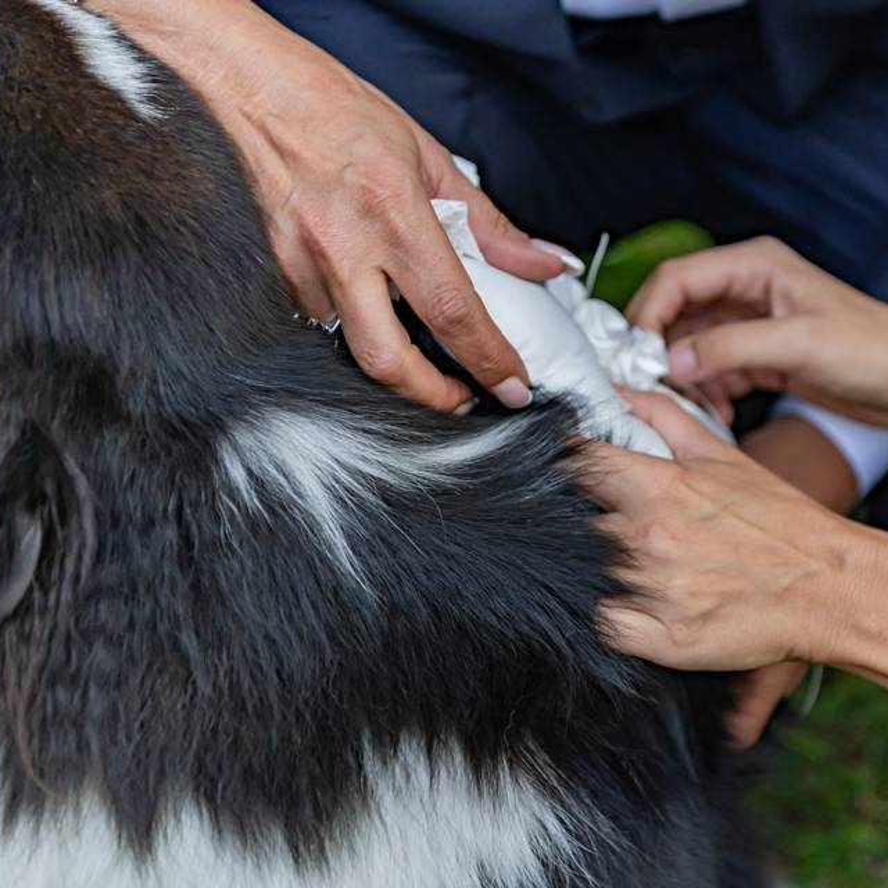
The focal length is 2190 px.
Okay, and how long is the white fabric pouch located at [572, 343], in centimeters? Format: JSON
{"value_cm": 15.0}
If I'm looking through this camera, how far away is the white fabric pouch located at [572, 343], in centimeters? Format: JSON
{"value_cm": 86.2}
